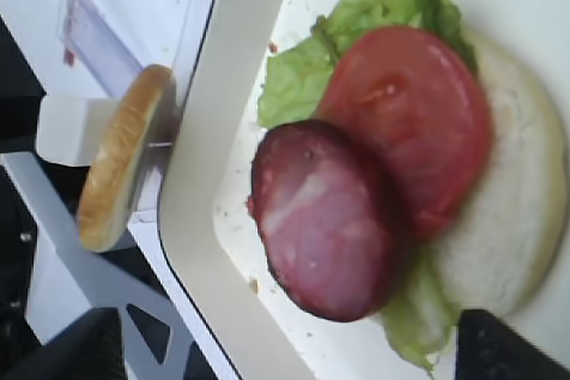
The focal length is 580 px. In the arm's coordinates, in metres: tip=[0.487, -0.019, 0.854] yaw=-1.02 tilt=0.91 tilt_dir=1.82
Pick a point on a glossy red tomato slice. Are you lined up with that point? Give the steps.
Glossy red tomato slice: pixel (420, 122)
Going straight down, the gripper lands at: (472, 294)
Error right in the picture ≈ -0.008 m
Error up in the picture ≈ 0.047 m
Picture right, in the arm's axes = (cos(yaw), sin(yaw)) = (cos(-1.02), sin(-1.02)) = (0.523, -0.852)
Picture up, in the arm's axes = (-sin(yaw), cos(yaw)) = (0.852, 0.523)
Move = error right · picture right + error up · picture up = -0.008 · (0.523, -0.852) + 0.047 · (0.852, 0.523) = (0.036, 0.031) m
New position = tip + move = (0.487, -0.019) + (0.036, 0.031) = (0.523, 0.012) m
Distance to move = √(0.036² + 0.031²) = 0.048 m
Lined up (within 0.02 m)? 0.048 ≥ 0.02, so no
